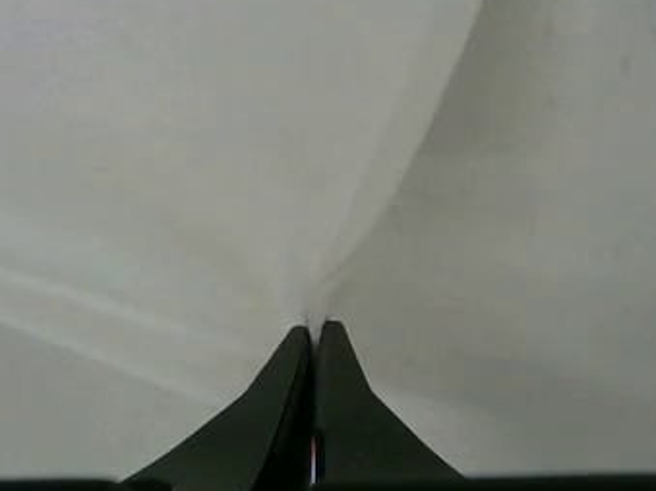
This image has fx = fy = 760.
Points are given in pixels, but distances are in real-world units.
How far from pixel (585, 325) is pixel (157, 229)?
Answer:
~16.3cm
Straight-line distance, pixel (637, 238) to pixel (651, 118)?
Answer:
~3.7cm
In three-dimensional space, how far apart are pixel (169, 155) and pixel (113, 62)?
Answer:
~5.0cm
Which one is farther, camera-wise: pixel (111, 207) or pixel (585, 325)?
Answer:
pixel (111, 207)
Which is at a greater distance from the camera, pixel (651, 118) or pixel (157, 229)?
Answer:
pixel (157, 229)
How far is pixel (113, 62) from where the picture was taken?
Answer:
~31.9cm
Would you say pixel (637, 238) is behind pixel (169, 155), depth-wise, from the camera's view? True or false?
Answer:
false
